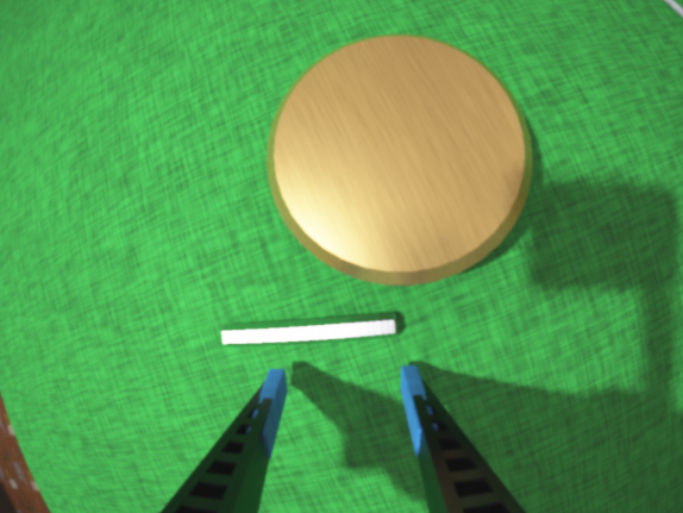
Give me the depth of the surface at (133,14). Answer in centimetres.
17
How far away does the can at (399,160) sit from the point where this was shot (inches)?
4
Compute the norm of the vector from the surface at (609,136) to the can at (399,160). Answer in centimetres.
10
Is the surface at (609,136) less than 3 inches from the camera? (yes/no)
No
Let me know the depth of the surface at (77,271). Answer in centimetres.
17
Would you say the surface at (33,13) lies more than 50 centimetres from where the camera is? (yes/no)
No
